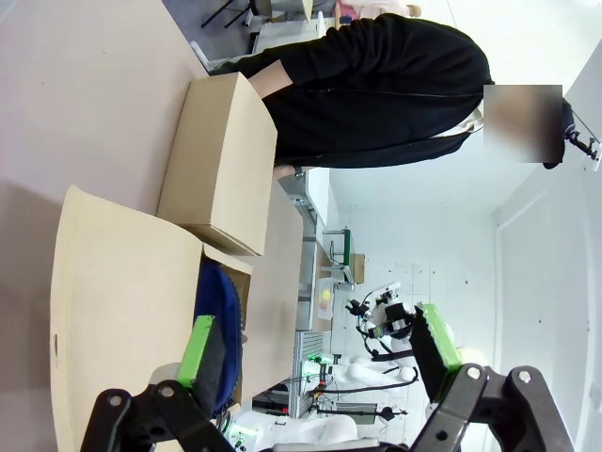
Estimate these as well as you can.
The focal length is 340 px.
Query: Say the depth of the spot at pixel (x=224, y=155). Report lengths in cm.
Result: Around 43.0 centimeters.
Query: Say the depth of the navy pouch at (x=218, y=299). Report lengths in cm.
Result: Around 43.4 centimeters.
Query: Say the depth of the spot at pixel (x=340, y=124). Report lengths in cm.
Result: Around 83.6 centimeters.
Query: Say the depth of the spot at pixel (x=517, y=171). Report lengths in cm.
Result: Around 281.5 centimeters.
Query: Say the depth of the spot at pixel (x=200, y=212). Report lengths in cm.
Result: Around 40.8 centimeters.
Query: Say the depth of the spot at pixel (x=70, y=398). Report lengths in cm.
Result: Around 18.2 centimeters.
